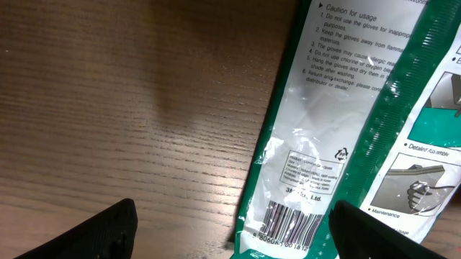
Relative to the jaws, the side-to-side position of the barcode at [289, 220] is 38 mm to the right.
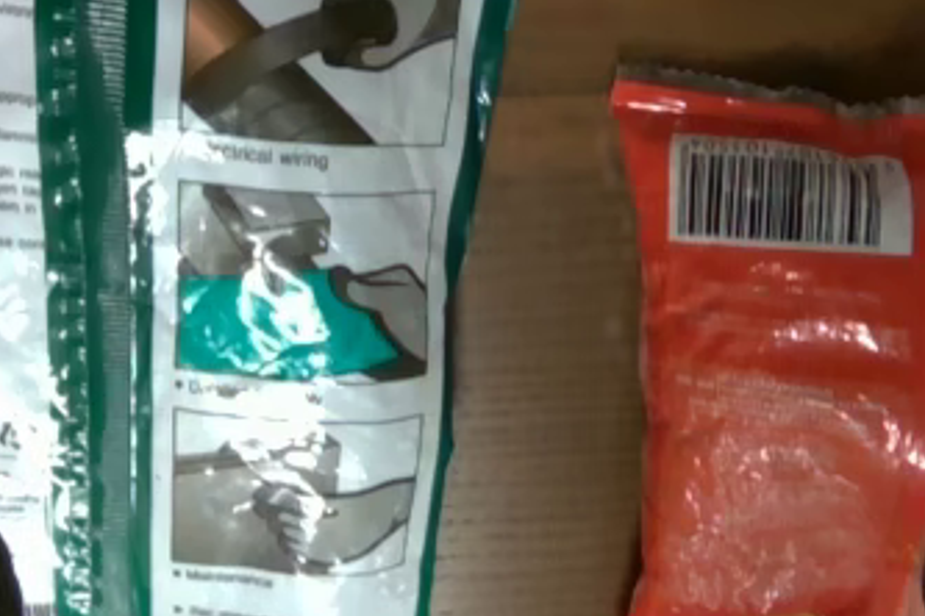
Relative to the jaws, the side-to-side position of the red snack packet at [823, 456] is 74 mm to the right.
